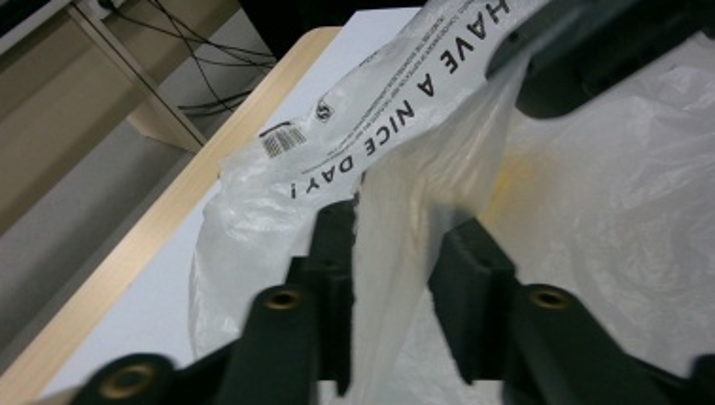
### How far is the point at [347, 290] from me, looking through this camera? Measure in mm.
77 mm.

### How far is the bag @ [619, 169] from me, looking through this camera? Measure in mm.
253 mm.

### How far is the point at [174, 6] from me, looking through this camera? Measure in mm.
1465 mm.

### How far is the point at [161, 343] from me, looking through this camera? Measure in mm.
310 mm.

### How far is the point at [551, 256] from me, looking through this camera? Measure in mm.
235 mm.

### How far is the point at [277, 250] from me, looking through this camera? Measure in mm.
302 mm.

